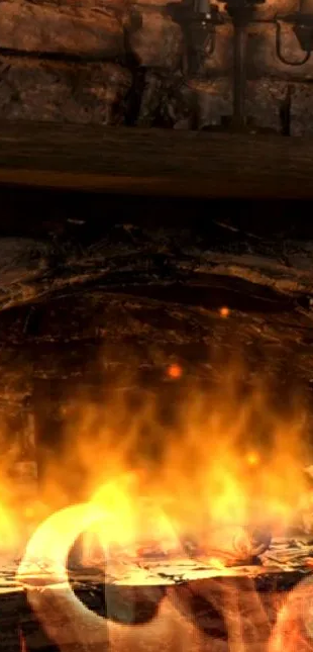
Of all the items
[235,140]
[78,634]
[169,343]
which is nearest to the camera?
[235,140]

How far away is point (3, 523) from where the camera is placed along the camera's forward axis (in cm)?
346

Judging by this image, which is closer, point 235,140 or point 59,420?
point 235,140

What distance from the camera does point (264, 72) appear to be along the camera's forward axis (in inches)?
103

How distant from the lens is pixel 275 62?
103 inches

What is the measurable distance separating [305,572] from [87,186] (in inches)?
56.5

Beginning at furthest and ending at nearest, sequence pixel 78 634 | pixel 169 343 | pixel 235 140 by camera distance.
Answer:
pixel 169 343
pixel 78 634
pixel 235 140

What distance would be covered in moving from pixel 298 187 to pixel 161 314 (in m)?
1.03

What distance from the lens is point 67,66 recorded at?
246 centimetres

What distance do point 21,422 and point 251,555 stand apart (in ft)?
2.60

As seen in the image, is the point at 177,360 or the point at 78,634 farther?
the point at 177,360

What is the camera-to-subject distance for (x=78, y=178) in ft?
7.48

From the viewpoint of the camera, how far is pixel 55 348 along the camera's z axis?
3.41 metres

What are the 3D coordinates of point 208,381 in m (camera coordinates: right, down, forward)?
(0.16, 0.17, 3.53)

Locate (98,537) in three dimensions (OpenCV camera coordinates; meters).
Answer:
(-0.17, 0.63, 3.44)

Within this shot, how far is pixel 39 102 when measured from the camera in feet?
7.98

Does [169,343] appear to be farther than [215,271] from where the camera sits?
Yes

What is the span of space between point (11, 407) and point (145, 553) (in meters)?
0.59

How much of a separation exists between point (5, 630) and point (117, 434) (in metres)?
0.87

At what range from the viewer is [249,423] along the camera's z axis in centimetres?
354

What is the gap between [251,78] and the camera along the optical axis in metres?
2.60

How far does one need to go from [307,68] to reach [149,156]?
62cm

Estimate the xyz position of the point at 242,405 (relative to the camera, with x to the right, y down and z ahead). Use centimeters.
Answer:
(26, 24, 353)
